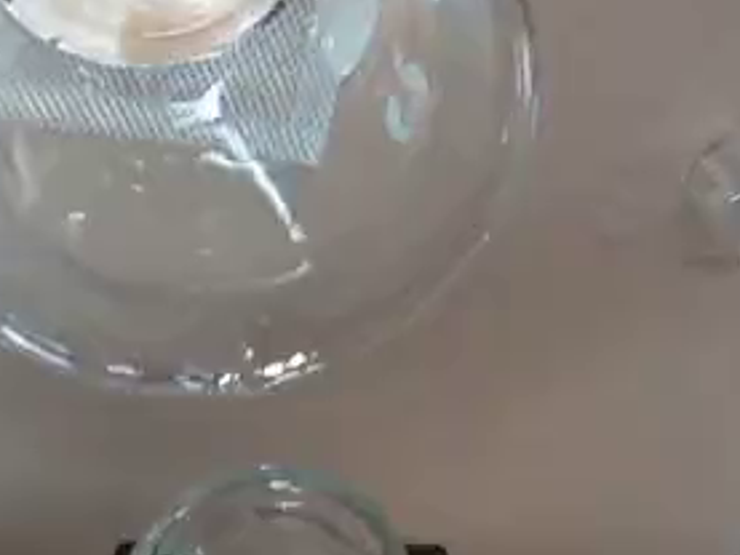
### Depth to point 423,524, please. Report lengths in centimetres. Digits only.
64.2

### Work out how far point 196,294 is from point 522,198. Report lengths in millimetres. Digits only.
338

